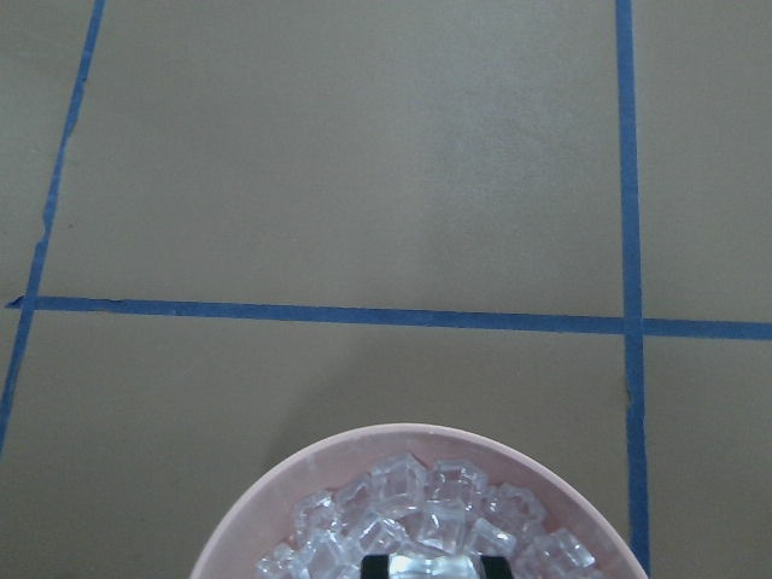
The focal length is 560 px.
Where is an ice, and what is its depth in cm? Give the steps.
Pixel: (398, 475)
Opposite edges: (398, 455), (402, 515)
Size in the image = sqrt((402 - 398)**2 + (515 - 455)**2) = 60 px
Real size ~ 2.9 cm
Distance from the camera = focal length * real size / size in the image = 560 * 2.9 / 60 = 27.1 cm
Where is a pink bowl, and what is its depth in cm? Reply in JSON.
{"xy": [256, 524], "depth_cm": 26.2}
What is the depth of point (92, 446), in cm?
36.4
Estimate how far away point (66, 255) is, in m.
0.402
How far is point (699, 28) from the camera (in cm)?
36.4
